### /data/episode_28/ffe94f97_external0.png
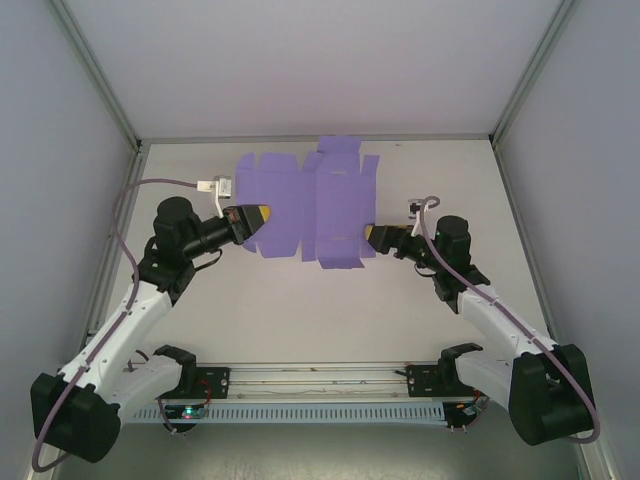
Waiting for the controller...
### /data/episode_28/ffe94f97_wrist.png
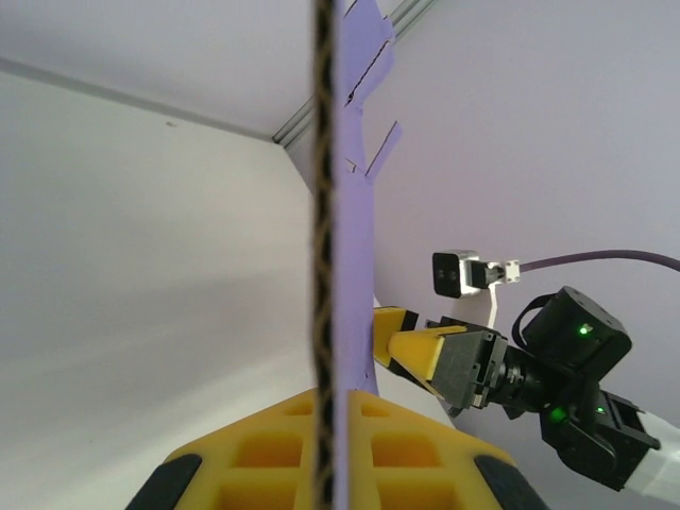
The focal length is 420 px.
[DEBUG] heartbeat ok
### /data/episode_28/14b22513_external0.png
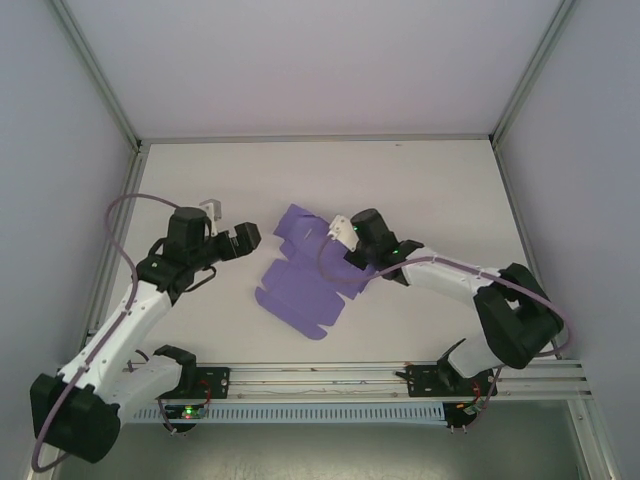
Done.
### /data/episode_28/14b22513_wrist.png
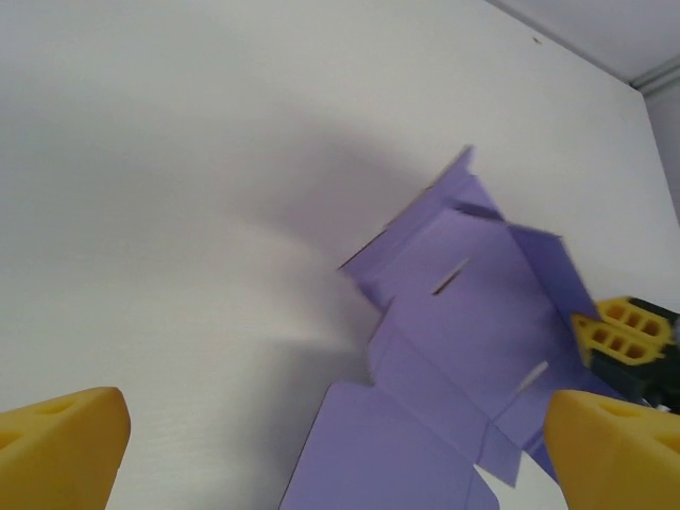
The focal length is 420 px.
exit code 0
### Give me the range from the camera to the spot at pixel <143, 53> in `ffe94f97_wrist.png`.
0.581 m.

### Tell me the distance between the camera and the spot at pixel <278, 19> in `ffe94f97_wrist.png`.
0.655 m.

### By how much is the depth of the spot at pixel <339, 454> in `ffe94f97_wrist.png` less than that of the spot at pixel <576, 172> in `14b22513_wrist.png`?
0.484 m.

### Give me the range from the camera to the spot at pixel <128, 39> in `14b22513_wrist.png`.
0.271 m.

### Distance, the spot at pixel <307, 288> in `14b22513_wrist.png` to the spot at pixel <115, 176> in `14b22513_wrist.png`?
0.140 m.

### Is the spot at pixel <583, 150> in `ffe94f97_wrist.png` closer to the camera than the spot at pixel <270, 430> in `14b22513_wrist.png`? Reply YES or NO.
NO.

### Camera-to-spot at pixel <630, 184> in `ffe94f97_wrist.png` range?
0.624 m.

